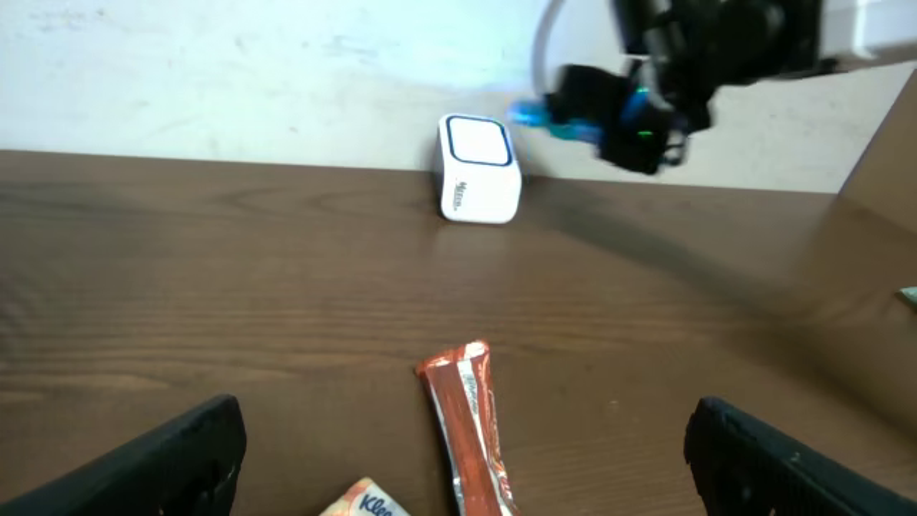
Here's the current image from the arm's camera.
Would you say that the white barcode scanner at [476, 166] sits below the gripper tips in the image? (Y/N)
N.

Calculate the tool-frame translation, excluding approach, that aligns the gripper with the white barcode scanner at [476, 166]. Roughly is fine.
The sideways and vertical offset from the gripper's axis to the white barcode scanner at [476, 166] is 2 centimeters right and 6 centimeters down.

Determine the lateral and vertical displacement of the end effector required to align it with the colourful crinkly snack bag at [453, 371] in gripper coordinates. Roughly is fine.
Move 1 centimeter to the left and 13 centimeters down.

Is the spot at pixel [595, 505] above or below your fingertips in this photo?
The spot at pixel [595, 505] appears below the fingertips in the photo.

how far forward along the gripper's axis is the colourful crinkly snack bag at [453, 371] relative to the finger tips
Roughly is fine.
17 centimeters along the approach axis.

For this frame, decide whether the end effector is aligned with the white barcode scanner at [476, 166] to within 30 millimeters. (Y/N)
N

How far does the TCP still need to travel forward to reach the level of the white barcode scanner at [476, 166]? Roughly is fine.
The white barcode scanner at [476, 166]: 42 centimeters.

